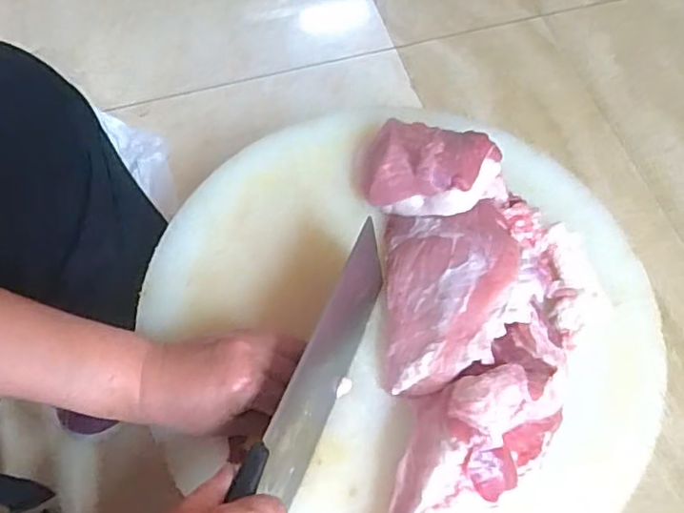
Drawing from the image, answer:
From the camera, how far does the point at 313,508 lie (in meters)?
0.426

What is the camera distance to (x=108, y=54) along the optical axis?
40.49 inches

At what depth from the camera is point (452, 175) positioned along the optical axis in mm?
496

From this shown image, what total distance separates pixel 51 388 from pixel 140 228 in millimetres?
196

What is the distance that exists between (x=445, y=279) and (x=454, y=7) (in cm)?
75.9

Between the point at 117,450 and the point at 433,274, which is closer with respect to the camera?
the point at 433,274

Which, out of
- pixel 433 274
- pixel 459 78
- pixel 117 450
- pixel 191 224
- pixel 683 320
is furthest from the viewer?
pixel 459 78

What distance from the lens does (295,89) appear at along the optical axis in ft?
3.228

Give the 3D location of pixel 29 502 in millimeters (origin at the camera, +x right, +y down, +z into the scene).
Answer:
(-231, 182, 458)

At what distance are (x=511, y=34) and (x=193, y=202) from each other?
731mm

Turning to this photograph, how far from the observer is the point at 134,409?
1.308 ft

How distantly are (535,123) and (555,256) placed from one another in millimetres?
521

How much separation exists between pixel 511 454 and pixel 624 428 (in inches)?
4.27

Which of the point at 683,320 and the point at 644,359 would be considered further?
the point at 683,320

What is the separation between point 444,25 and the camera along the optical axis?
3.444 feet

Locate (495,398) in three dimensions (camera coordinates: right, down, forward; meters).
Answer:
(0.097, 0.089, 0.392)

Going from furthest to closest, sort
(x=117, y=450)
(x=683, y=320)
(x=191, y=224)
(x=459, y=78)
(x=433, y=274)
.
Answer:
(x=459, y=78) > (x=683, y=320) > (x=117, y=450) > (x=191, y=224) > (x=433, y=274)

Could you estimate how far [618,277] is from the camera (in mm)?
506

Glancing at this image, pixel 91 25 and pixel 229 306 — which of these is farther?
pixel 91 25

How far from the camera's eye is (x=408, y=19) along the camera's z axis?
1053mm

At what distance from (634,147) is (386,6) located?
0.470 metres

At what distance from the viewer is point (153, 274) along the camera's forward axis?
51.1 cm

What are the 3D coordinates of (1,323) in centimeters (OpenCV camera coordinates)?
(-20.0, 4.0, 36.5)
